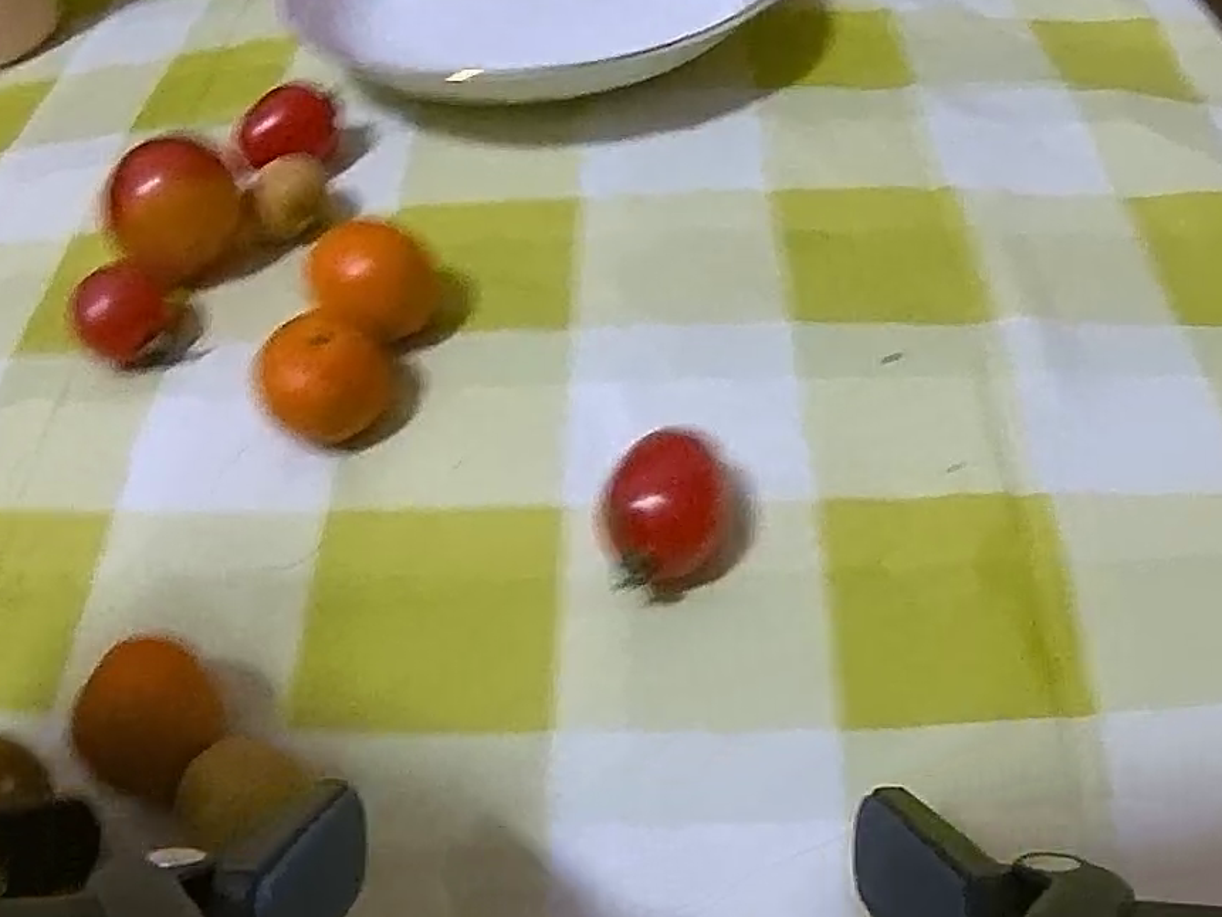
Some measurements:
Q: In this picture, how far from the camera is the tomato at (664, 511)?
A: about 21.2 cm
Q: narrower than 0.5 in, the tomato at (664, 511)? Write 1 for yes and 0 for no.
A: 0
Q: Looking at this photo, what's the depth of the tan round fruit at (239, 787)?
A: about 17.7 cm
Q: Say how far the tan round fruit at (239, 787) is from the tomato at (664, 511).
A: about 9.8 cm
